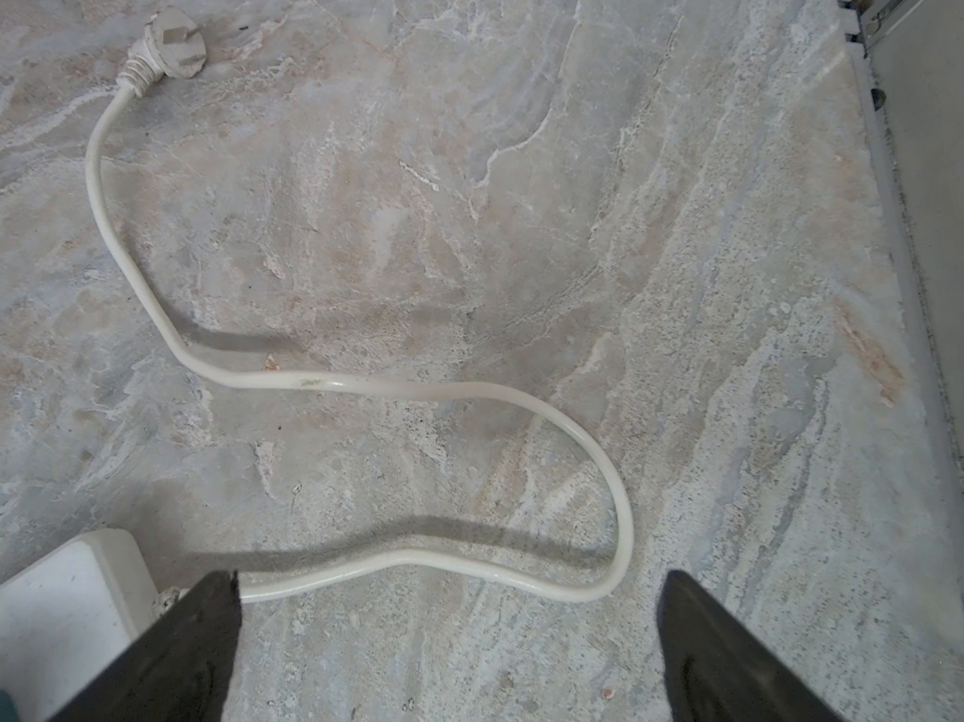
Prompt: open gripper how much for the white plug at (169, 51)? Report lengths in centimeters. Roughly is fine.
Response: Close to 4 cm.

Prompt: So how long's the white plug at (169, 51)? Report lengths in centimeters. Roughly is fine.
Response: It comes to about 5 cm.

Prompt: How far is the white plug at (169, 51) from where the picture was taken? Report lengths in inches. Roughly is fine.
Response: 11 in or so.

